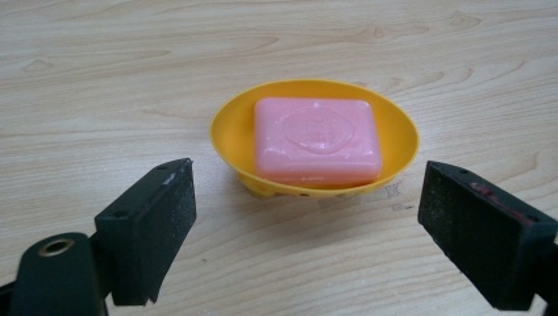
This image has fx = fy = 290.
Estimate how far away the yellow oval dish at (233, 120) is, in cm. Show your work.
Real size ≈ 12.6 cm
Edges: (211, 138), (417, 138)
Apparent size = 417 - 211 = 206 px
Depth = focal length × real size / apparent size = 290 × 12.6 / 206 = 17.7 cm
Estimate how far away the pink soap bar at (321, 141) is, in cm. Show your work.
Real size ≈ 7.4 cm
Edges: (255, 141), (378, 141)
Apparent size = 378 - 255 = 123 px
Depth = focal length × real size / apparent size = 290 × 7.4 / 123 = 17.4 cm
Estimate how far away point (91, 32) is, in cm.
24.9
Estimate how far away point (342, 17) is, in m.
0.293
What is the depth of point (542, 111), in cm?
27.4
